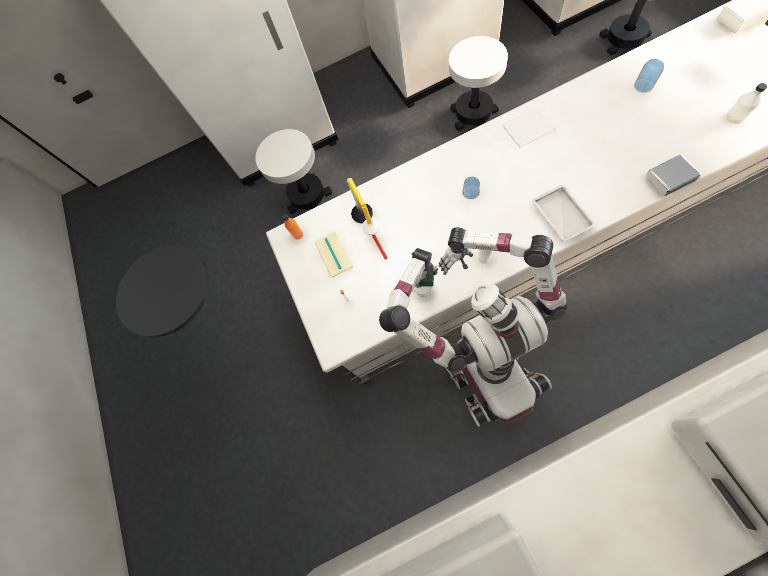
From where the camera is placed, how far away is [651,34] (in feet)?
12.131

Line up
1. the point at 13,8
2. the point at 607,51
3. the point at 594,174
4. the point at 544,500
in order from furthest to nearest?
the point at 607,51
the point at 13,8
the point at 594,174
the point at 544,500

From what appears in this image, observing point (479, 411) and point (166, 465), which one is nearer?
point (479, 411)

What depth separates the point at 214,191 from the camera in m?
3.796

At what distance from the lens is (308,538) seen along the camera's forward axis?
2669mm

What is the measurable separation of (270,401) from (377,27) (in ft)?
10.463

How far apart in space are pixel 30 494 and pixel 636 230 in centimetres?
416.4

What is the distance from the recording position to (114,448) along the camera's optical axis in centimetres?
307.2

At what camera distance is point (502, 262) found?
2.211 meters

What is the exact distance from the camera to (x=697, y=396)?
1.833 m

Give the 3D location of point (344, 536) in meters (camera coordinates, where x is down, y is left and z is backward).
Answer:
(1.608, 0.256, -2.643)

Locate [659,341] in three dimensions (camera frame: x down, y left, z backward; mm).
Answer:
(364, -1874, -2779)

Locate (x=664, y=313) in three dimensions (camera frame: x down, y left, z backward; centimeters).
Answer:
(17.7, -194.8, -283.8)

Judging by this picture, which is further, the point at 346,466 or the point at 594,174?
the point at 346,466

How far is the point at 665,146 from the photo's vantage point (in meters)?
2.312

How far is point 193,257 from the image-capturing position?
2273 mm

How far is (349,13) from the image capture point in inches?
149.44

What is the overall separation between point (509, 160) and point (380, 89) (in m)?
2.055

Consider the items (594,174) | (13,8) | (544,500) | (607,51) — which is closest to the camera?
(544,500)

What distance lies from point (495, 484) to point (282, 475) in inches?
58.52

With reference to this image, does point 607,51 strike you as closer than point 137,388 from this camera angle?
No

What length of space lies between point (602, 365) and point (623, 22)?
3.074 metres

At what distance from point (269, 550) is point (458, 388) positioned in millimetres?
1635
